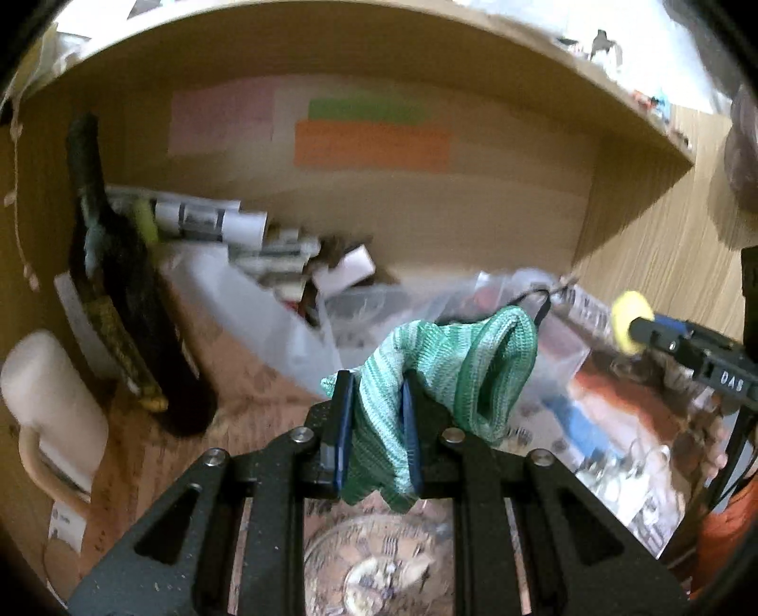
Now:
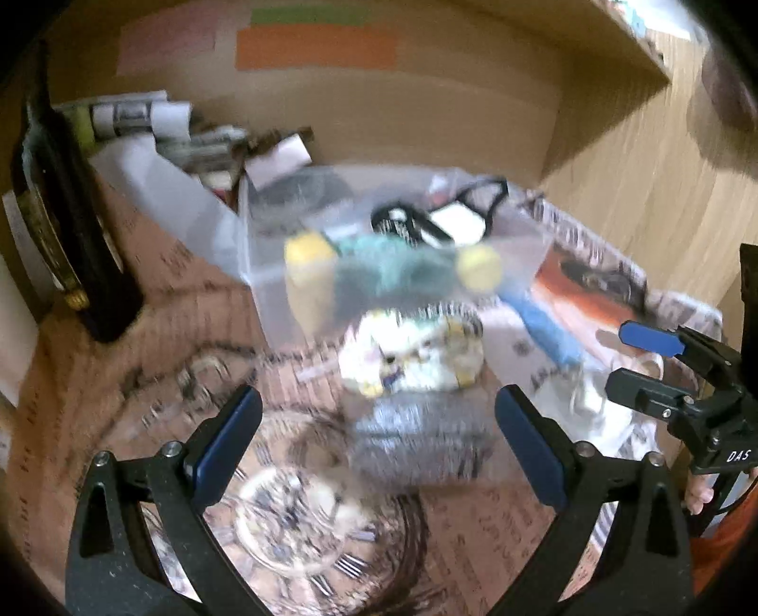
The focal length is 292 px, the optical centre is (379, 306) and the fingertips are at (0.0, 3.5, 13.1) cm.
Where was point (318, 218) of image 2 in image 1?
[382, 327]
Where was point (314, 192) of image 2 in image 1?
[378, 303]
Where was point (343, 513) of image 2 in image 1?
[429, 584]
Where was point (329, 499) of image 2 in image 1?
[418, 577]
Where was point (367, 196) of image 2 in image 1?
[425, 305]
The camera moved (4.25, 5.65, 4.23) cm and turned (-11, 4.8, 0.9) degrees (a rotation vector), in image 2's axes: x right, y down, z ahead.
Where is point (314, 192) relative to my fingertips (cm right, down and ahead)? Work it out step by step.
Match in image 1: (378, 303)
Lens distortion: too large to triangulate
Estimated depth ≈ 29.7 cm
Right of the camera ≈ -7.1 cm
Down from the camera ≈ -12.6 cm
From the fingertips = (right, down, depth) - fingertips = (-7.1, -12.6, 29.7) - (0.0, 3.5, 13.1) = (-7.1, -16.1, 16.6) cm
Would the fingertips close on that exact spot? no
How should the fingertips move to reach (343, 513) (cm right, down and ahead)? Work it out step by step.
Match in image 1: (429, 584)
Lens distortion: too large to triangulate
Estimated depth ≈ 12.0 cm
Right of the camera ≈ -1.8 cm
Down from the camera ≈ 10.5 cm
From the fingertips = (right, down, depth) - fingertips = (-1.8, 10.5, 12.0) - (0.0, 3.5, 13.1) = (-1.8, 7.0, -1.1) cm
Would the fingertips close on that exact spot? no
